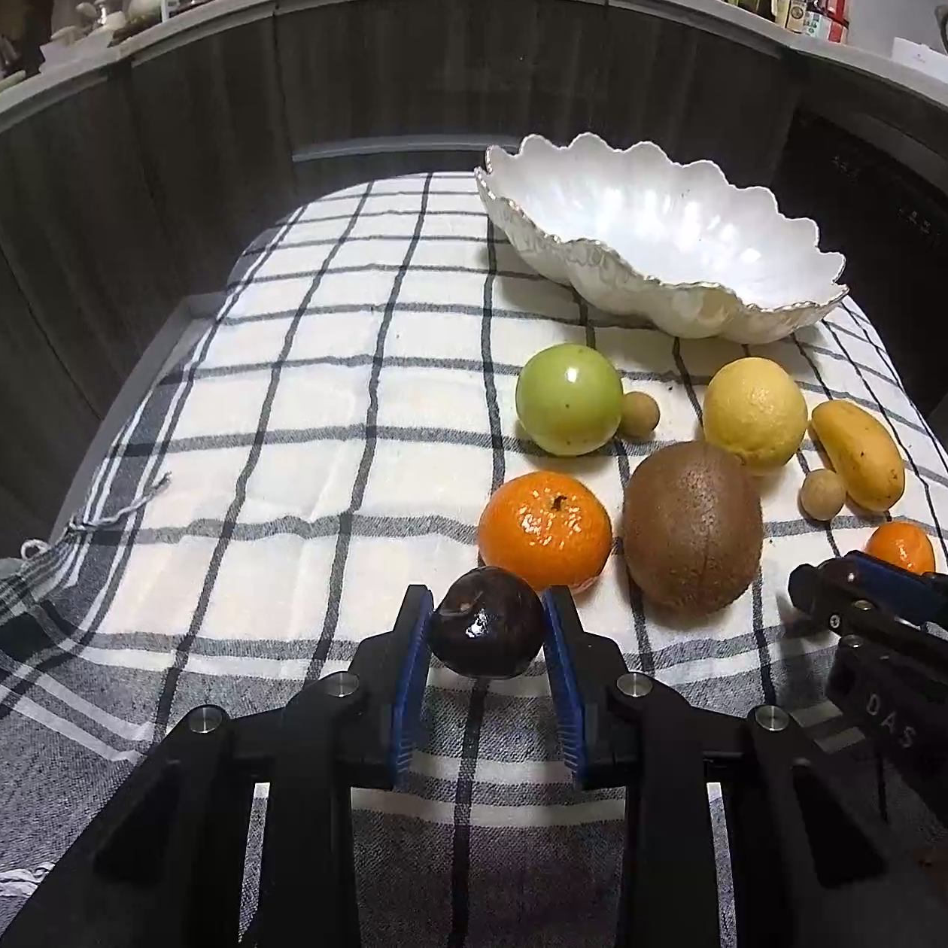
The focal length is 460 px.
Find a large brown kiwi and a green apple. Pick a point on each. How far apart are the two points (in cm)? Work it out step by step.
Large brown kiwi: pixel (690, 511), depth ≈ 14.7 cm
Green apple: pixel (569, 392), depth ≈ 18.3 cm
Gap across the image ≈ 5.8 cm
Depth gap = 18.3 - 14.7 = 3.6 cm
Total distance = sqrt(gap across the image^2 + depth gap^2) = sqrt(5.8^2 + 3.6^2) = 6.8 cm
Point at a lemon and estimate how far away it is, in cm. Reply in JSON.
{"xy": [757, 416], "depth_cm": 17.9}
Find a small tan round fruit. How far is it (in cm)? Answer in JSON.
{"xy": [824, 490], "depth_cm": 18.7}
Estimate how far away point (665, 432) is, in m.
0.227
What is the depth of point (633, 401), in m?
0.214
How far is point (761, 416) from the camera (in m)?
0.178
